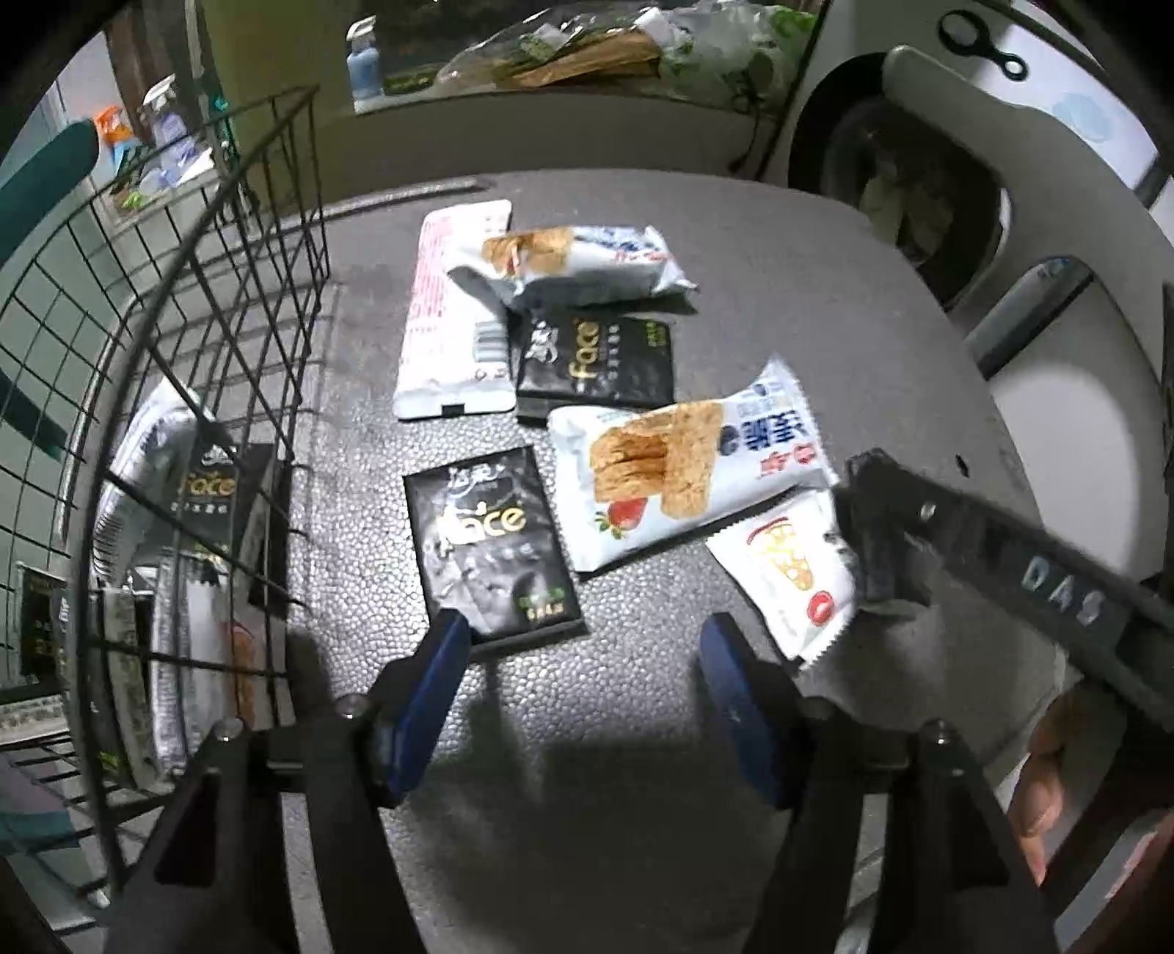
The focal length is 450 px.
### quick one: x, y, z of the white wrapper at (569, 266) from the camera in cm? axes x right, y down, z forward.
(-0.5, -10.1, 17.8)

### Along the camera axes (x right, y down, z forward), how far is the dark tissue pack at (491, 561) from the camera in each direction? Give signed values in cm.
(-2.8, 1.9, 13.9)

